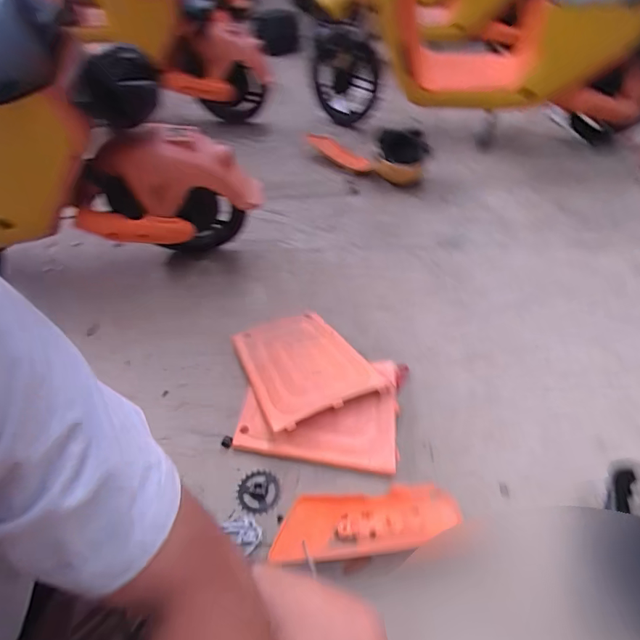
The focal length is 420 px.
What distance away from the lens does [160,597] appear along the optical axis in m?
0.257

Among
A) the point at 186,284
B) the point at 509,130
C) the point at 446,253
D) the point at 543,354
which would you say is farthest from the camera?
the point at 509,130

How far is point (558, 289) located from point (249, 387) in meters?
0.981

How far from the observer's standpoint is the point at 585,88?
184.5cm

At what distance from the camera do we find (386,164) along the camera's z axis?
1.558 m

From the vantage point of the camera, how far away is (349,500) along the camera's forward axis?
797 millimetres

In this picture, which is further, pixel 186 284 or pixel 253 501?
pixel 186 284

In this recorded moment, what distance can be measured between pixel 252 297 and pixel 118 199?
42.5cm

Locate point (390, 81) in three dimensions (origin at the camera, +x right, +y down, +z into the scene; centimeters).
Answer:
(31.9, -108.5, 193.0)

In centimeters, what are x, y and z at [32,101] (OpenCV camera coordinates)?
(-53.5, -40.6, 78.9)

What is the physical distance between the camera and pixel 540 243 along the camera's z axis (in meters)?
1.418

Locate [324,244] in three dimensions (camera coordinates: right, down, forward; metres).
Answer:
(0.015, -0.249, 1.392)

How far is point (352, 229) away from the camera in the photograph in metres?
1.453

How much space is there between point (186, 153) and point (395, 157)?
93.7 cm

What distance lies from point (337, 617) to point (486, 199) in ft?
4.945

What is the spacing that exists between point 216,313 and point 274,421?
46.3cm

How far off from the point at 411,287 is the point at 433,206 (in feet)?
1.408

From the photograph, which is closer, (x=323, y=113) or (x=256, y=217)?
(x=256, y=217)

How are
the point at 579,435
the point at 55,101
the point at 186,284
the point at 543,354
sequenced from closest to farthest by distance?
the point at 55,101 → the point at 579,435 → the point at 543,354 → the point at 186,284

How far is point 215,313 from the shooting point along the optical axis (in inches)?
47.98

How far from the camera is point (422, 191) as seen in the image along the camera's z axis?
1.603m

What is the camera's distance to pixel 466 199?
61.27 inches

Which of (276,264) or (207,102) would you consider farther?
(207,102)
